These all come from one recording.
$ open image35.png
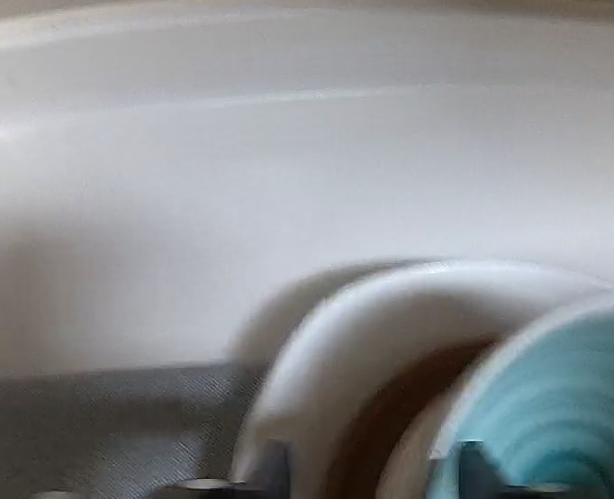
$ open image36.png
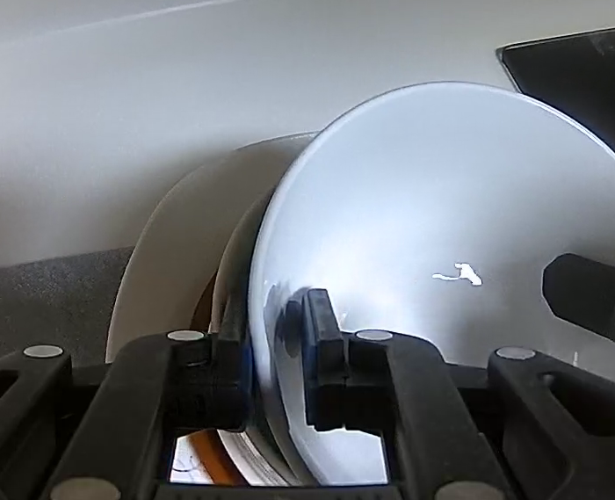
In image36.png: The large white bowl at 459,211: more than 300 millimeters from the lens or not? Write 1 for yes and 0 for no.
0
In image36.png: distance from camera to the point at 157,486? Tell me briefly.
66 millimeters, roughly.
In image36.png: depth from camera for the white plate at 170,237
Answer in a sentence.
It's roughly 250 millimeters from the lens.
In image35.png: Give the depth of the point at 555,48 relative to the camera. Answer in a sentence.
I'd estimate 330 millimeters.
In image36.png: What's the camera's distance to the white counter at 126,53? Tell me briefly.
Approximately 329 millimeters.
